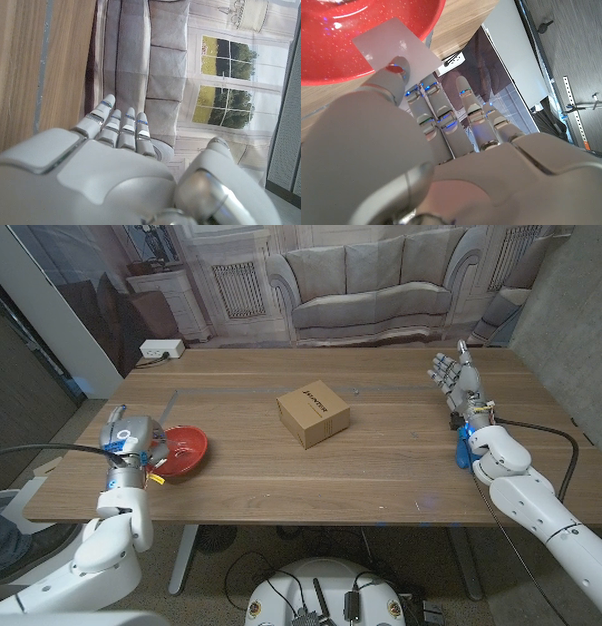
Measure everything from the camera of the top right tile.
How far back from the lens is the bowl at (325, 43) (centimetres)? Roughly is fine. Digits only. 16
What's the distance from my viewpoint to the point at (575, 99) (centimetres)? Roughly is fine. Digits only. 159
How much more distant from the viewpoint is the point at (509, 68) than the point at (340, 91) (centimetres)? Roughly is fine. Digits only. 128
the point at (556, 22) vs the point at (303, 38), which is further away point at (556, 22)
How far is the point at (496, 78) from where the picture was taken (centimetres)? Roughly is fine. Digits only. 79
From the camera, how far is the point at (535, 77) (centimetres)? Roughly is fine. Digits only. 174
need distance the point at (340, 91) to the bowl at (325, 43)
Report lengths in centimetres. Roughly is fine. Digits only. 22
